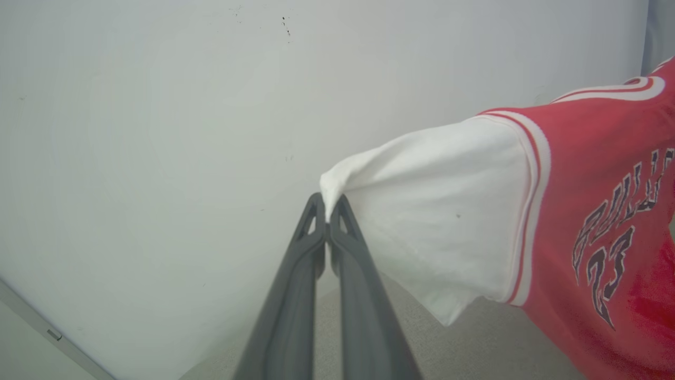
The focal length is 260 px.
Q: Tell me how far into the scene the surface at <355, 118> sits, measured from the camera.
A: 59.1 centimeters.
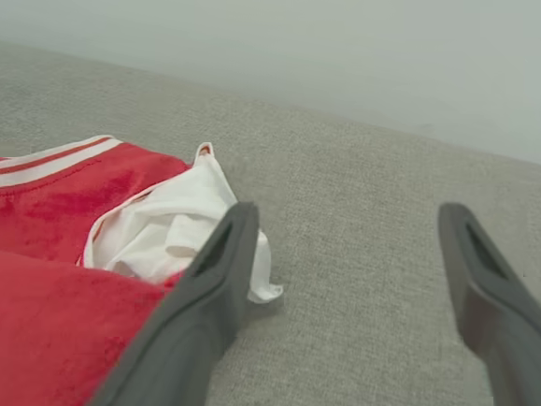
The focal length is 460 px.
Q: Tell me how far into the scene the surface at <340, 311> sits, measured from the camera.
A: 24.7 centimeters.
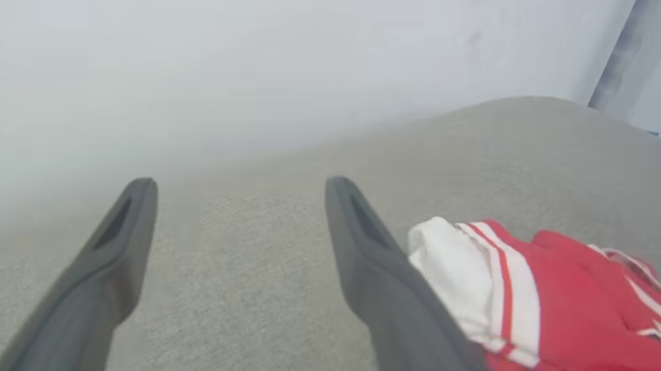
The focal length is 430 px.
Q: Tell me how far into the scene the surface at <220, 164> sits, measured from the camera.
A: 61.3 centimeters.
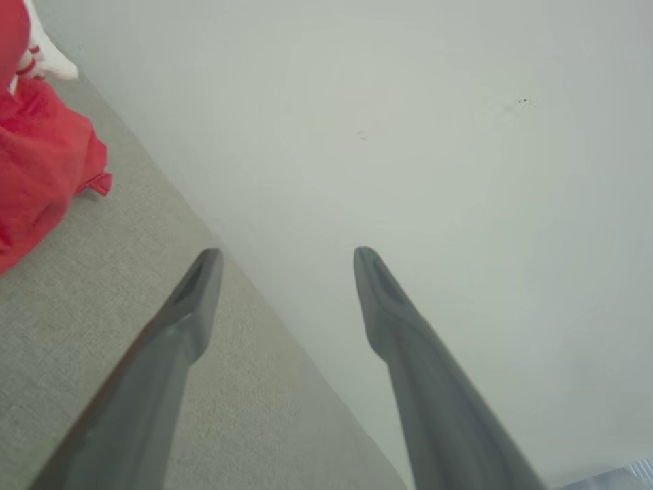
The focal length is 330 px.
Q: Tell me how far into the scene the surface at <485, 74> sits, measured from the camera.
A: 55.9 centimeters.
